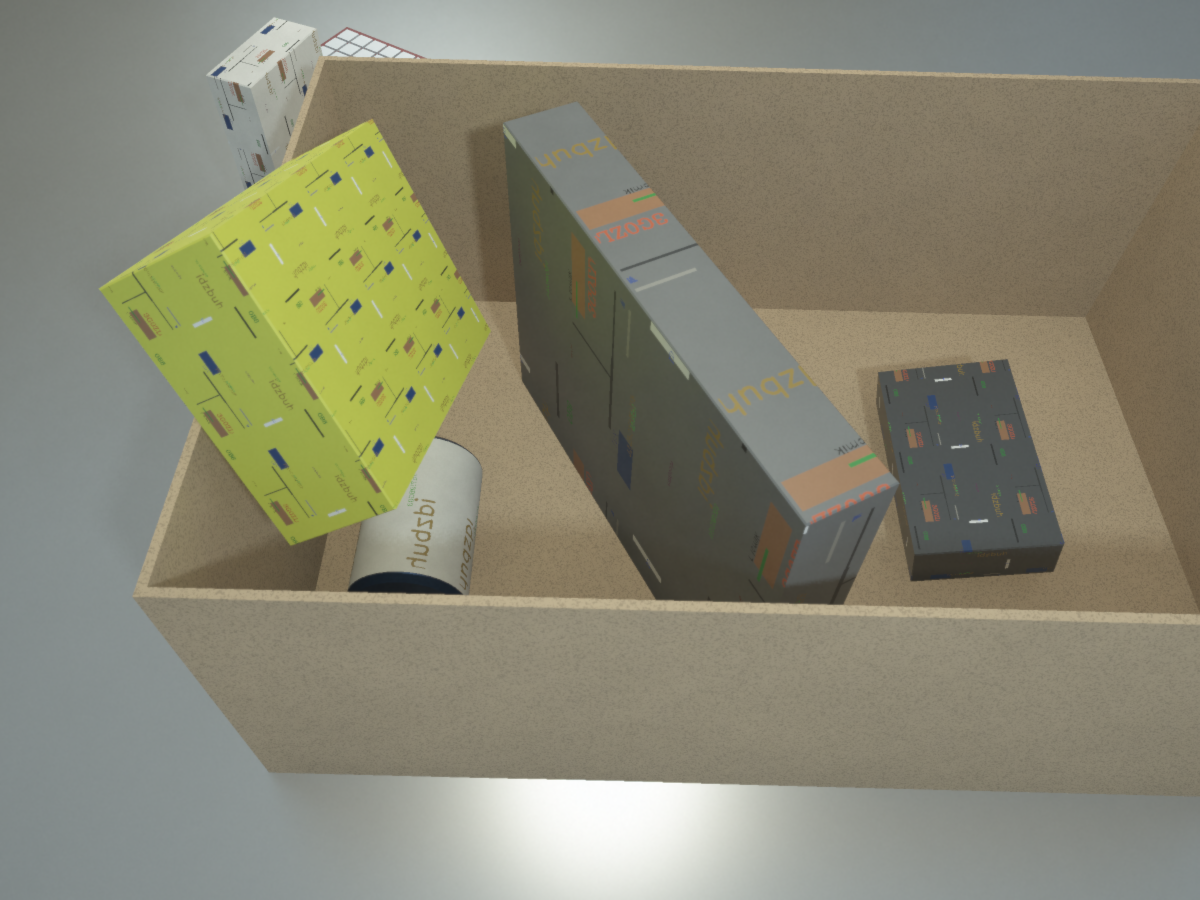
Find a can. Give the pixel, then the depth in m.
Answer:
(424,530), 0.592 m

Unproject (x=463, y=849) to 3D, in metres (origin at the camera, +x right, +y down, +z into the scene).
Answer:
(-0.078, 0.228, 0.553)

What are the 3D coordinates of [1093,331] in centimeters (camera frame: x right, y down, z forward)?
(40.6, -9.7, 79.8)

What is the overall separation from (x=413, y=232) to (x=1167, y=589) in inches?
21.58

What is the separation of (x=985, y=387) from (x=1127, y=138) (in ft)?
0.637

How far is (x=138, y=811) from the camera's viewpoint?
563 millimetres

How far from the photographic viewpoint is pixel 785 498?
0.416m

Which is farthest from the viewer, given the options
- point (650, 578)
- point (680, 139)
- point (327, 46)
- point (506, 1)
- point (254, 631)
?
point (506, 1)

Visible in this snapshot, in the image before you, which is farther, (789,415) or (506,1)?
(506,1)

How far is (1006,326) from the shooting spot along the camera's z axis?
804 millimetres

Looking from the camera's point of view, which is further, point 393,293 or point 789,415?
point 393,293

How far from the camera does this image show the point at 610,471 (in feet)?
2.076

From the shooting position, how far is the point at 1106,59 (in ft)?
3.447

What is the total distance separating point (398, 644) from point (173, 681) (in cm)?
25.9

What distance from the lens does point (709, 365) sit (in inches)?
18.10

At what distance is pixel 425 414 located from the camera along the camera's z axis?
0.499 metres

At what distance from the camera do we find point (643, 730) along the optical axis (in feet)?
1.674

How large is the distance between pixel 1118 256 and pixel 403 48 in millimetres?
733
